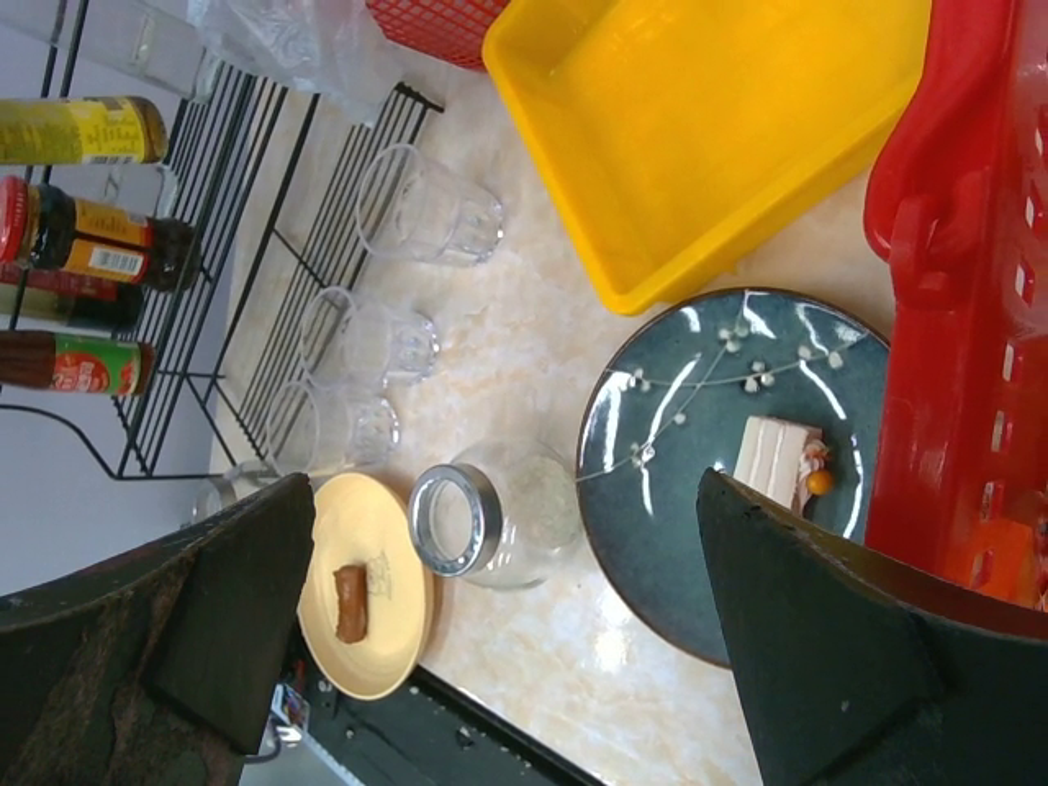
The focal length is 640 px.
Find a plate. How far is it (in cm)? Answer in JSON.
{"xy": [362, 519], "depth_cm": 60.7}
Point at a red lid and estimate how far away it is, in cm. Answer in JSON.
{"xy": [17, 200], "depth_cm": 45.6}
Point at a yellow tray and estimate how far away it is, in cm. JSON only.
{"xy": [685, 123], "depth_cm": 41.6}
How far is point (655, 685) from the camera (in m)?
0.410
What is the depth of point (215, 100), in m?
0.597
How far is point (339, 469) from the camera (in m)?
0.633
